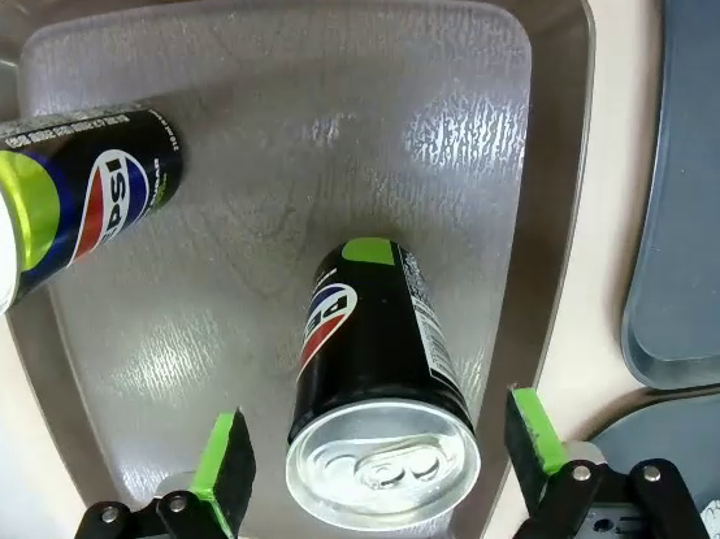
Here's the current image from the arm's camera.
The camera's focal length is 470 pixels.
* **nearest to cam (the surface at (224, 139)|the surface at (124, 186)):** the surface at (124, 186)
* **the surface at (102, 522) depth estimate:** 3.2 inches
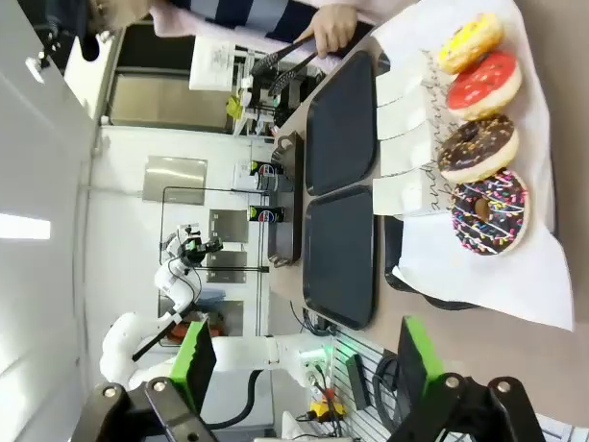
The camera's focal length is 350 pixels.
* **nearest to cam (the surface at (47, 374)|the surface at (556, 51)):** the surface at (556, 51)
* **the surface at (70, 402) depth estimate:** 93.0 inches
